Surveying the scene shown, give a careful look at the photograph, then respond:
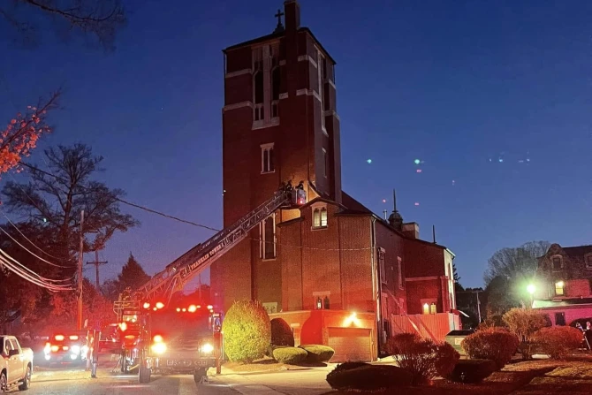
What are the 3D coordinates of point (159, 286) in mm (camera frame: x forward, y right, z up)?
(34500, -7461, -4877)

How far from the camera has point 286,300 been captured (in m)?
43.6

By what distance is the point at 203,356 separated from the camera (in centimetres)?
2186

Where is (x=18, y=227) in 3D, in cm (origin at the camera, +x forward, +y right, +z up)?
(4353, -1910, -207)

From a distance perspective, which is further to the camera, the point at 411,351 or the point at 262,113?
the point at 262,113

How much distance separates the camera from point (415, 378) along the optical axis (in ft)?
55.2

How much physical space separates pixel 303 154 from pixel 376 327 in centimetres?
1486

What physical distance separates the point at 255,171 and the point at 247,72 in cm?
832

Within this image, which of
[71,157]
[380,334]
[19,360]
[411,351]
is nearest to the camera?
[411,351]

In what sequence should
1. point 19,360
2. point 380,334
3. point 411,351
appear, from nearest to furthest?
point 411,351 < point 19,360 < point 380,334

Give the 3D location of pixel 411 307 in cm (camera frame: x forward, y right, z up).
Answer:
(5250, 959, -919)

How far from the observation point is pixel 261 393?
18.6 m

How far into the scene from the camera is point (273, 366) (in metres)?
30.7

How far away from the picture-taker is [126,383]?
21828 mm

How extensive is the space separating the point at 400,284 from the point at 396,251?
274 cm

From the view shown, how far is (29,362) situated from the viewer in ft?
69.4

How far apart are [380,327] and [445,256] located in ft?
50.2

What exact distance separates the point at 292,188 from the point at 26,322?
2177 cm

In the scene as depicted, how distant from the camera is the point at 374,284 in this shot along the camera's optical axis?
41000mm

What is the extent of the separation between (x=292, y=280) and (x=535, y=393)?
1164 inches

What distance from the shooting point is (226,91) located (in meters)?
52.3

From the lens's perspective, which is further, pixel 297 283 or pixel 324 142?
pixel 324 142

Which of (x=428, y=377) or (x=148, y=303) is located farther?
(x=148, y=303)
